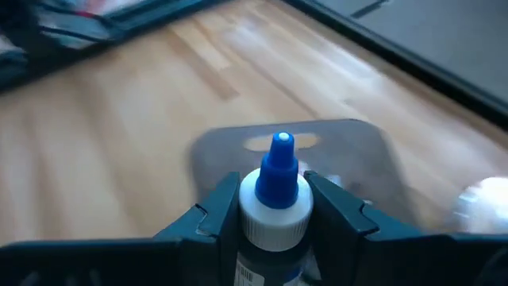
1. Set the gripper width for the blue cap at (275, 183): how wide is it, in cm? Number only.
1.2
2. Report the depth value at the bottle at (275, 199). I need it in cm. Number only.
8.3
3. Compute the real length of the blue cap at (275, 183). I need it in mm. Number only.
25
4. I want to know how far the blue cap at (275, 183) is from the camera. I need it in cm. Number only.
8.1
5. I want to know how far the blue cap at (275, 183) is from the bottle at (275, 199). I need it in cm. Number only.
0.6
